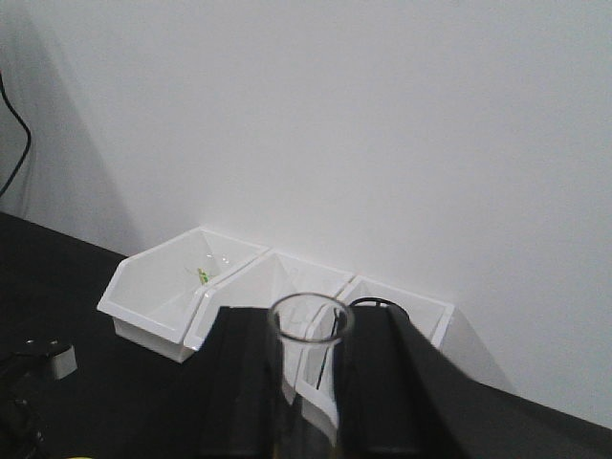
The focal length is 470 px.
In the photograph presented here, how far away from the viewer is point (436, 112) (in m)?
0.655

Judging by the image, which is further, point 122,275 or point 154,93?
point 154,93

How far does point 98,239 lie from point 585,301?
0.912m

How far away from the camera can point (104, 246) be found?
1027 mm

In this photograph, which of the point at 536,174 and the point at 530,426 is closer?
the point at 530,426

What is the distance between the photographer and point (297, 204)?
30.96 inches

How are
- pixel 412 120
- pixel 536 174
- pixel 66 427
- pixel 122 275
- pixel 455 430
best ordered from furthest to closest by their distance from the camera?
pixel 122 275, pixel 412 120, pixel 536 174, pixel 66 427, pixel 455 430

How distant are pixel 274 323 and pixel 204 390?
0.023 metres

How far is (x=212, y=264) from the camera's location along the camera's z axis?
880 mm

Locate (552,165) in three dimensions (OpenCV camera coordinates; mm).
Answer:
(314, -66, 609)

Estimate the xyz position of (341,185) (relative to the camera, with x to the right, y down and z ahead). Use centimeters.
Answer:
(5.5, -5.1, 74.2)

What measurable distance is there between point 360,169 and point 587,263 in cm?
32.7

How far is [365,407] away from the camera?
0.088 meters

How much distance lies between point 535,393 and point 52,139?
1018 millimetres

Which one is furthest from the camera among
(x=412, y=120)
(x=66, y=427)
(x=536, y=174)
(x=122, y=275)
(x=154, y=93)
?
(x=154, y=93)

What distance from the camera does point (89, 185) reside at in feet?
3.271

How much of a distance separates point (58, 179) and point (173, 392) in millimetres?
1085

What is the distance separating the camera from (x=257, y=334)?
0.364 ft

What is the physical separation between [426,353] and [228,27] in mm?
757

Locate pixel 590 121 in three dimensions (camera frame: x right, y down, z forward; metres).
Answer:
(0.344, -0.117, 0.579)

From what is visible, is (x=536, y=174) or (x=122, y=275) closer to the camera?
(x=536, y=174)

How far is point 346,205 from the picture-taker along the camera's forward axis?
74.8 centimetres

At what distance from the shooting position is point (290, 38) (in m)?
0.719
